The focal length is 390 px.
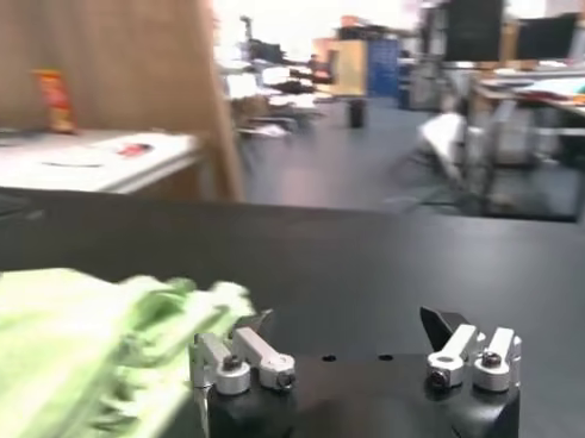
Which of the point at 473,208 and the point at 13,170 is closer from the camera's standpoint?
the point at 13,170

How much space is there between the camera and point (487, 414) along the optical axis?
0.131 metres

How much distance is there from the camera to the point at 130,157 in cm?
106.0

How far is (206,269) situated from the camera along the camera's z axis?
0.487 m

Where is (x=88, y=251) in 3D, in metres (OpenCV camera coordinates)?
(-0.273, 0.045, 0.556)

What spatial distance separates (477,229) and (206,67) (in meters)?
1.105

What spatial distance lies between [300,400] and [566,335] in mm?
308

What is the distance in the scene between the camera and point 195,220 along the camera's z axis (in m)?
0.622

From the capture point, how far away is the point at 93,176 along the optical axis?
93.5 cm

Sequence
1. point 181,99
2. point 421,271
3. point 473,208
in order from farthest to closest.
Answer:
1. point 473,208
2. point 181,99
3. point 421,271

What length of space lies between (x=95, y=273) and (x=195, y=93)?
1038 mm

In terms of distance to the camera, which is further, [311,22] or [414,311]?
[311,22]

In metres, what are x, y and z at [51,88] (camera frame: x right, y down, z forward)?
(-0.892, -0.485, 1.553)

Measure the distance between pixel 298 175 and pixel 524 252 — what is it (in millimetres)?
2928

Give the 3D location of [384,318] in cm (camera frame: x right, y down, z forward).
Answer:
(9.0, 9.7, 37.4)

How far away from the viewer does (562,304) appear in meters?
0.366

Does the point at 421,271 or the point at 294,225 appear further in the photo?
the point at 294,225

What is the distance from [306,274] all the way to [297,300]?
0.164 ft

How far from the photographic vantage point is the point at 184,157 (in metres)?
1.239

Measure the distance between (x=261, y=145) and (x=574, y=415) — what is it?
4299 millimetres

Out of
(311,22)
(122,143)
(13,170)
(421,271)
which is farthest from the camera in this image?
(311,22)

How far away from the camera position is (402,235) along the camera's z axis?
0.522 m

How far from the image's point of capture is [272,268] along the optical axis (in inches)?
18.73
